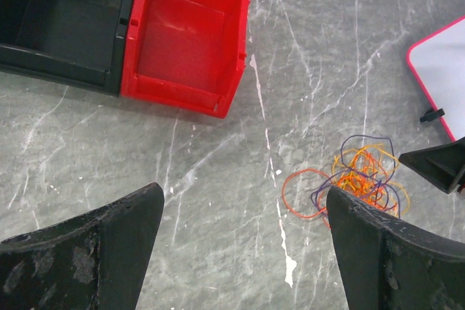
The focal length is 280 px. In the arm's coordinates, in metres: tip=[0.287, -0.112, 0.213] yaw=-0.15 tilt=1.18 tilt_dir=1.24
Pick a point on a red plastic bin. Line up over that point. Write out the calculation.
Red plastic bin: at (185, 42)
Where the gripper would land: (180, 209)
Offset right in the picture ~ -0.012 m
Offset up in the picture ~ 0.219 m
Picture right, in the arm's axes = (cos(yaw), sin(yaw)) = (cos(-0.15), sin(-0.15)) = (0.989, -0.149)
Picture up, in the arm's axes = (-sin(yaw), cos(yaw)) = (0.149, 0.989)
Move = offset right * picture right + offset up * picture up = -0.012 * (0.989, -0.149) + 0.219 * (0.149, 0.989) = (0.021, 0.218) m
New position = tip + move = (0.287, -0.112) + (0.021, 0.218) = (0.308, 0.106) m
Length of the move = sqrt(0.021**2 + 0.218**2) = 0.219 m
Lined up to begin with (within 0.02 m)? 0.219 >= 0.02, so no
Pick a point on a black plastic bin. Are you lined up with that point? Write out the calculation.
Black plastic bin: at (53, 38)
Where the gripper would land: (180, 209)
Offset right in the picture ~ -0.156 m
Offset up in the picture ~ 0.183 m
Picture right, in the arm's axes = (cos(yaw), sin(yaw)) = (cos(-0.15), sin(-0.15)) = (0.989, -0.149)
Picture up, in the arm's axes = (-sin(yaw), cos(yaw)) = (0.149, 0.989)
Move = offset right * picture right + offset up * picture up = -0.156 * (0.989, -0.149) + 0.183 * (0.149, 0.989) = (-0.127, 0.204) m
New position = tip + move = (0.287, -0.112) + (-0.127, 0.204) = (0.160, 0.092) m
Length of the move = sqrt((-0.127)**2 + 0.204**2) = 0.240 m
Lined up (within 0.02 m)? 0.240 >= 0.02, so no
